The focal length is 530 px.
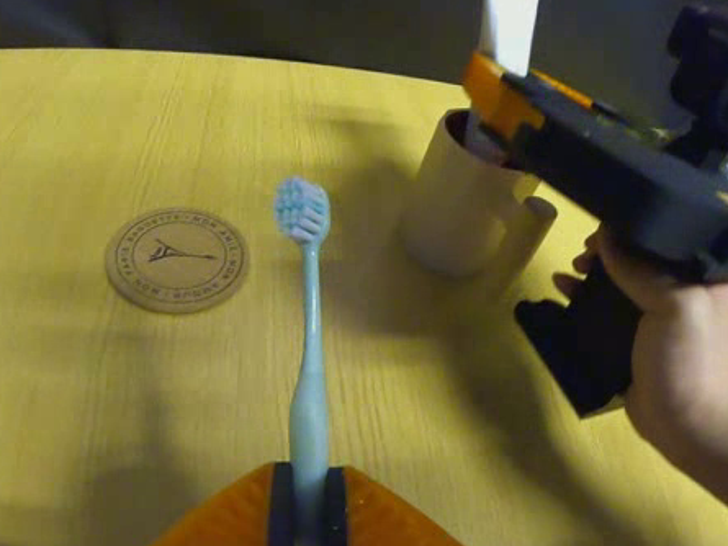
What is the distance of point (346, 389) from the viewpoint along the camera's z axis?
271mm

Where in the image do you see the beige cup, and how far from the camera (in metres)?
(450, 210), 0.322 metres

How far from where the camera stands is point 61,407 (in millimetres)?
216

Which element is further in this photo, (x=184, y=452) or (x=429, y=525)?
(x=184, y=452)

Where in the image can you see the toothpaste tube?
(507,20)

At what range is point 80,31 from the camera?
0.426 metres

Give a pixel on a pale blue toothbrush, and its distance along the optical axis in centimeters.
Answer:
(308, 332), 15.7 centimeters

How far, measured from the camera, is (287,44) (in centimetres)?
50.4

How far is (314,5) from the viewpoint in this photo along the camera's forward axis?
461 millimetres

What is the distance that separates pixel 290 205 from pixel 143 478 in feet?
0.521

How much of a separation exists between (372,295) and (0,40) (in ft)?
1.599

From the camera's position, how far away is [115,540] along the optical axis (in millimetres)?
181

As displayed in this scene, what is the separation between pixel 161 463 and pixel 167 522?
33 millimetres

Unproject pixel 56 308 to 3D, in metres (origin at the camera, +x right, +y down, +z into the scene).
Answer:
(-0.168, 0.025, 0.253)

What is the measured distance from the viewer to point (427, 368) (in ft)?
0.961

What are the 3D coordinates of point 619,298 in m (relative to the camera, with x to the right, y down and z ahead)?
(0.121, 0.015, 0.228)

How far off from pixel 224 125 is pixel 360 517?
385mm

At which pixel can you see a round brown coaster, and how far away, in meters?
(179, 260), 0.301 meters

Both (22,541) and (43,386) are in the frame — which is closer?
(22,541)

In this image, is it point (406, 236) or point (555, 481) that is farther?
point (406, 236)

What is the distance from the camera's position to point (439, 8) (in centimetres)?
47.7
